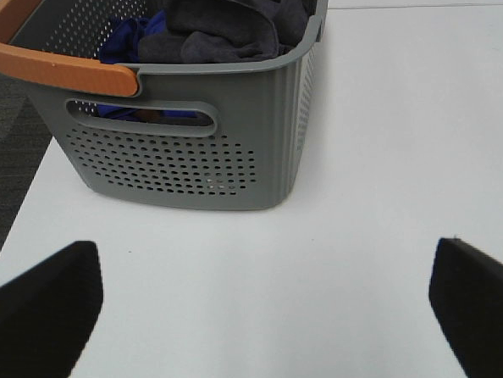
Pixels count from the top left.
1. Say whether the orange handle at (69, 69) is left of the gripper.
yes
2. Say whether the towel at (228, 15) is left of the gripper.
yes
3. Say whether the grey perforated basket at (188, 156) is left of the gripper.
yes
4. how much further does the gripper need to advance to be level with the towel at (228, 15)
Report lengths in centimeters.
37.6 cm
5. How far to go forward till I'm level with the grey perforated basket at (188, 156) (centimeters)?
24.0 cm
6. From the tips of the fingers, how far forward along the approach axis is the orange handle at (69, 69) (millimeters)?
197 mm
